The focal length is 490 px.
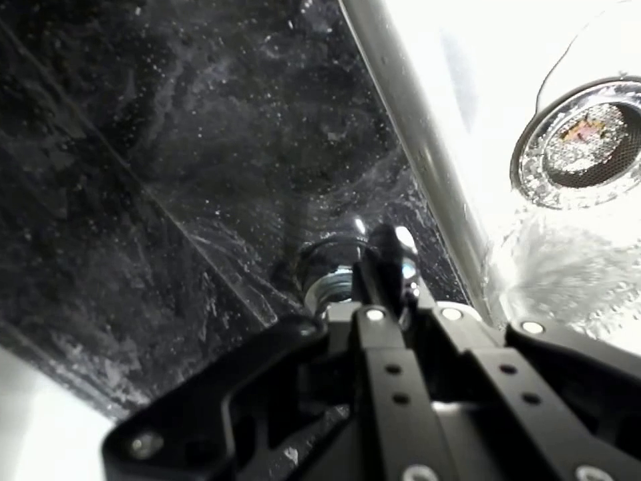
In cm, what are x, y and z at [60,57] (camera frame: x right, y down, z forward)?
(-10.5, -7.4, 19.3)

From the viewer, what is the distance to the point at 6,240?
0.152 meters

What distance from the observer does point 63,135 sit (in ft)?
0.638

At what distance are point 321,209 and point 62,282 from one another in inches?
4.89

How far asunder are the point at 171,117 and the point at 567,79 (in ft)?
0.954

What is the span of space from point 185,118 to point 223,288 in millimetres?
99

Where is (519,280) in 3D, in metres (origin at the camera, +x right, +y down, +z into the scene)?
(0.182, 0.037, 0.461)

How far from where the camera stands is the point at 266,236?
0.256 metres

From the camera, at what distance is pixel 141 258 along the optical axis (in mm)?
212

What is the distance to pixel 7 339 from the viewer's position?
147 mm

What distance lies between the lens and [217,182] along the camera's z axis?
0.234m

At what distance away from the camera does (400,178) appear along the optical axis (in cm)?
23.6

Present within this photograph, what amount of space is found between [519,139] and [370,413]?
354 millimetres

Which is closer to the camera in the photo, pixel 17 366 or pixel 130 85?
pixel 17 366

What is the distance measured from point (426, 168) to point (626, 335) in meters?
0.399

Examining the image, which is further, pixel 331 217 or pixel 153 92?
pixel 331 217

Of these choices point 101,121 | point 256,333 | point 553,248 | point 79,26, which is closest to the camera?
point 79,26

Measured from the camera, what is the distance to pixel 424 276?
277 mm

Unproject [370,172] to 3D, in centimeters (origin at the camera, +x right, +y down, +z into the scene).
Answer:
(2.3, -3.2, 23.3)

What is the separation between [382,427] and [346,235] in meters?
0.180

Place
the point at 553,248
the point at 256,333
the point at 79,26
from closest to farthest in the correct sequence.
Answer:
the point at 79,26 → the point at 256,333 → the point at 553,248

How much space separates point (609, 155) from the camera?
40.8 cm
